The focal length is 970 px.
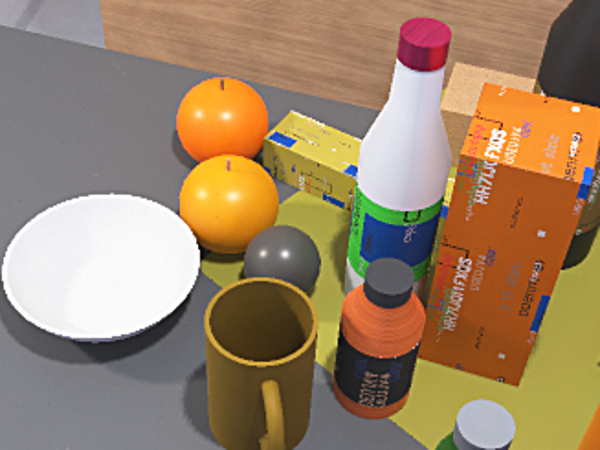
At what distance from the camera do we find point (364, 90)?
4.135ft

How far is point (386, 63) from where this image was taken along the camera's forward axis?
1221mm

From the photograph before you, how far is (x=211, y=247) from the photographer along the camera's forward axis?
0.727 m

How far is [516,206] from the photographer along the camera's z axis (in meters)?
0.568

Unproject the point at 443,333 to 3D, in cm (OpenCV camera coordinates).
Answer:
(9.8, 7.4, 66.4)

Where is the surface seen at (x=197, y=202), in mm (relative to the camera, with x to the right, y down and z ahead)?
(-75, -16, 712)

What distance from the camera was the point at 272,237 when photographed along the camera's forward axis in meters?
0.692

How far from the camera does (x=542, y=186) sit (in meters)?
0.552

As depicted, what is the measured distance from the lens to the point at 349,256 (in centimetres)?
69.8

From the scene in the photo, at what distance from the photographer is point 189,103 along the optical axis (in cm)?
78.7
